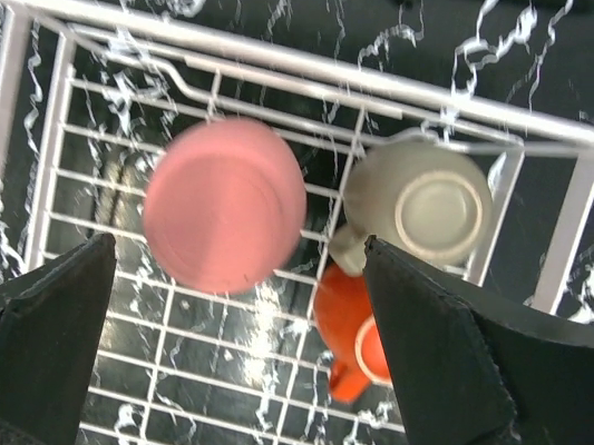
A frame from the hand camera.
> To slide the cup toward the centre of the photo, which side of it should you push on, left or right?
right
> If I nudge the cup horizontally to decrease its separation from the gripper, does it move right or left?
left
